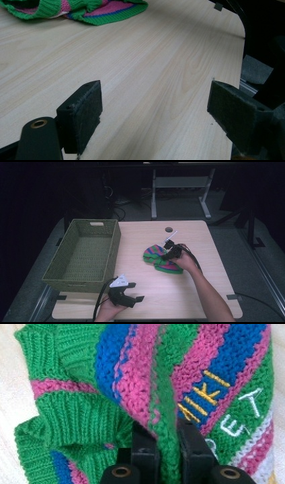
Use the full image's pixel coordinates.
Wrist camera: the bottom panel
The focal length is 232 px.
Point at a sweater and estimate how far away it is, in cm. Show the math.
Location: (168, 359)
Edges: (30, 418), (271, 418)
Apparent size = 271 - 30 = 241 px
Physical size ~ 10.2 cm
Depth = focal length * physical size / apparent size = 232 * 10.2 / 241 = 9.8 cm
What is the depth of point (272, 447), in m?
0.098
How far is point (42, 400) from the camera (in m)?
0.091
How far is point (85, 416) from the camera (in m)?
0.095
